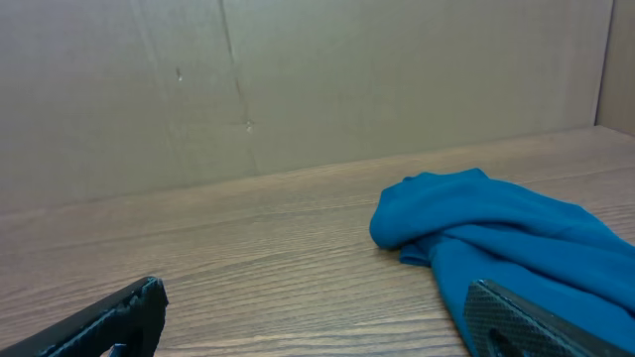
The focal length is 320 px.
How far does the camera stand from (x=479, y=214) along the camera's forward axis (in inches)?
11.71

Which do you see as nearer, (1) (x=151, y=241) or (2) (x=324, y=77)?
(1) (x=151, y=241)

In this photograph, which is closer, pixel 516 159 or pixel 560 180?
pixel 560 180

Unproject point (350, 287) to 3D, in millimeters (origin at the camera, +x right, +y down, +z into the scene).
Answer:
(38, 116, 340)

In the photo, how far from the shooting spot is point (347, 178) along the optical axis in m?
0.574

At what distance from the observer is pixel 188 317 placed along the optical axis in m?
0.335

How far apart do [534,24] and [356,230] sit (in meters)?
0.482

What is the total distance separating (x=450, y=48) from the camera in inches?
22.20

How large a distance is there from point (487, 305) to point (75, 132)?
73.3 centimetres

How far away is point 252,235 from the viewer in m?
0.455

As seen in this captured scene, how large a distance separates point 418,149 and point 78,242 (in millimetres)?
617

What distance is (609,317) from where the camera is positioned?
0.216m

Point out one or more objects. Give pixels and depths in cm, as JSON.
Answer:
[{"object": "teal-blue garment", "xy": [505, 238], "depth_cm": 27.6}]

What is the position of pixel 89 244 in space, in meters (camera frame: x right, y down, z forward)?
(-0.355, 0.106, 0.503)

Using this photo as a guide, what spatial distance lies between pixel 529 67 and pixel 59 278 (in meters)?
0.823

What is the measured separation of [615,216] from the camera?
37.4 centimetres

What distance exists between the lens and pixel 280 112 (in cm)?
60.2

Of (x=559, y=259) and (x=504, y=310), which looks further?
(x=559, y=259)
